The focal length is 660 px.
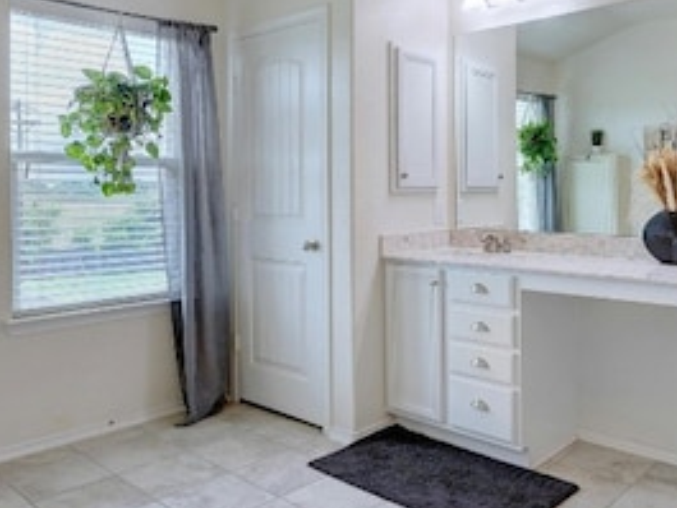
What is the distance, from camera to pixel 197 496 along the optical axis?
2782 mm

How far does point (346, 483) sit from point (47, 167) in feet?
6.52

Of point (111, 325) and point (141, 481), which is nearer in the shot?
point (141, 481)

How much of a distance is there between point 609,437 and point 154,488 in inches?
79.5

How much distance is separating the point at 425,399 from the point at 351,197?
1012 millimetres

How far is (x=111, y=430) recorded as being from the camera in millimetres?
3511

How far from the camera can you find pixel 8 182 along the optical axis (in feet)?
10.2

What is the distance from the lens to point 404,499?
2.68 metres

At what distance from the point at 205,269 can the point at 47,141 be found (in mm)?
998

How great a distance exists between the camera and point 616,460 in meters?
2.95

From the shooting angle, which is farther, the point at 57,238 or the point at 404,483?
the point at 57,238

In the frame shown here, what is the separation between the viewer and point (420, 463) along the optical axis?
2984 mm

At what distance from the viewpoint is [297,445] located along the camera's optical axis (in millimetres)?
3261

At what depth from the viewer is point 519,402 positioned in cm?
282

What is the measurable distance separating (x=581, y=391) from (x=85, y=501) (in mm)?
2203

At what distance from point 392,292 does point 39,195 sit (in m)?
1.73

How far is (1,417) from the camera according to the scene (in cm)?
319

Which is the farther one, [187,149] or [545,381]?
[187,149]

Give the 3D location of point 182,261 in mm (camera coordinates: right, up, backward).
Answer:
(-799, -22, -3580)

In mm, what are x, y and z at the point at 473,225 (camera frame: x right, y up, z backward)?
(751, 164, -3558)

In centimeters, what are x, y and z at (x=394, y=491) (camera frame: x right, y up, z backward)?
(24, -94, -274)
